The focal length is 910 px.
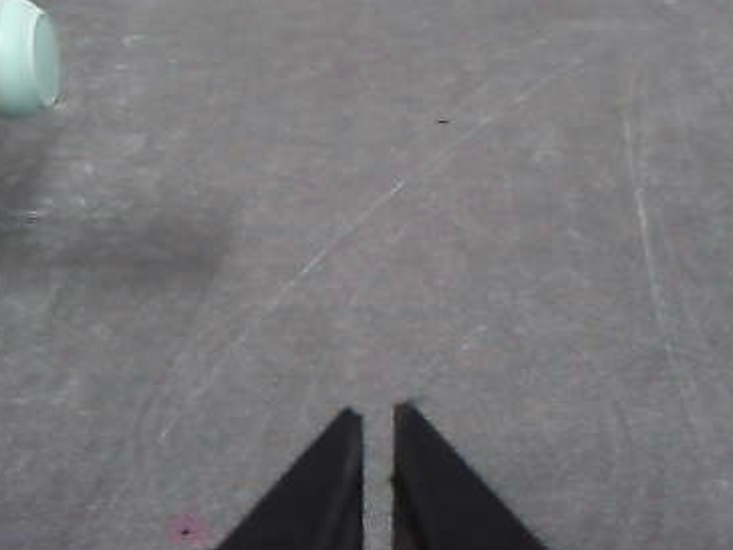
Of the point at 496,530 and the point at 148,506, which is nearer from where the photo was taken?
the point at 496,530

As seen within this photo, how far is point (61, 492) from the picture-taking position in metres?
0.26

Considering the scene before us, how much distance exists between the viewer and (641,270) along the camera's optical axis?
362mm

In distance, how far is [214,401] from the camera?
295mm

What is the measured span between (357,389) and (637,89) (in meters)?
0.28

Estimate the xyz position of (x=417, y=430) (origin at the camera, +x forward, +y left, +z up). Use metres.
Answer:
(0.113, -0.006, -0.019)

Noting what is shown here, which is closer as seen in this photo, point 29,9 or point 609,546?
point 29,9

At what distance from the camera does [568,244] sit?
374 millimetres

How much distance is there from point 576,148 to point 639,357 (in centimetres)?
15.0

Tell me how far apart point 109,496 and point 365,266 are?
5.33 inches

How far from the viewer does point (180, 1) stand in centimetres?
57.1

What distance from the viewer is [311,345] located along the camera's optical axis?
0.32 metres

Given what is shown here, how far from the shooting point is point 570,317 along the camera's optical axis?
0.34m

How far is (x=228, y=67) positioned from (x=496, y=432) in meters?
0.29

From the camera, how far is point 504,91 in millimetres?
489

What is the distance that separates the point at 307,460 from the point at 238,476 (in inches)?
6.86

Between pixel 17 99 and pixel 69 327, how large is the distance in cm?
10.7

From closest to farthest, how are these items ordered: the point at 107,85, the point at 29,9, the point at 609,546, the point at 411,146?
the point at 29,9
the point at 609,546
the point at 411,146
the point at 107,85

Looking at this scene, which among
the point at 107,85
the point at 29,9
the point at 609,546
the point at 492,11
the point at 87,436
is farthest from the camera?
the point at 492,11

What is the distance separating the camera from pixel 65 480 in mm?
268

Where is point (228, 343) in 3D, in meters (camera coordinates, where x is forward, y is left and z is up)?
(0.318, 0.048, -0.024)

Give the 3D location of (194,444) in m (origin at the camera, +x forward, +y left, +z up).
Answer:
(0.281, 0.052, -0.051)

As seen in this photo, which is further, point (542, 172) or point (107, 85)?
point (107, 85)
